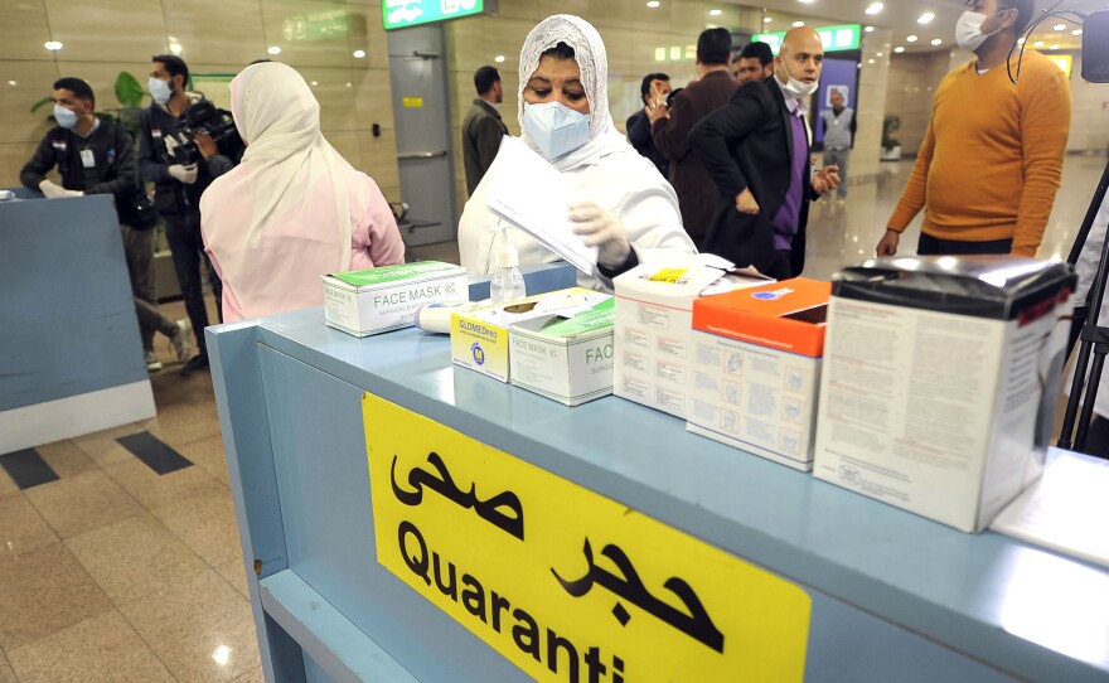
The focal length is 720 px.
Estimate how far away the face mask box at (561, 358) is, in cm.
87.0
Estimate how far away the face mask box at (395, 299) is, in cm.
120.6
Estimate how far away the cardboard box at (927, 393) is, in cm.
57.4
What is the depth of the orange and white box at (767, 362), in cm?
69.1
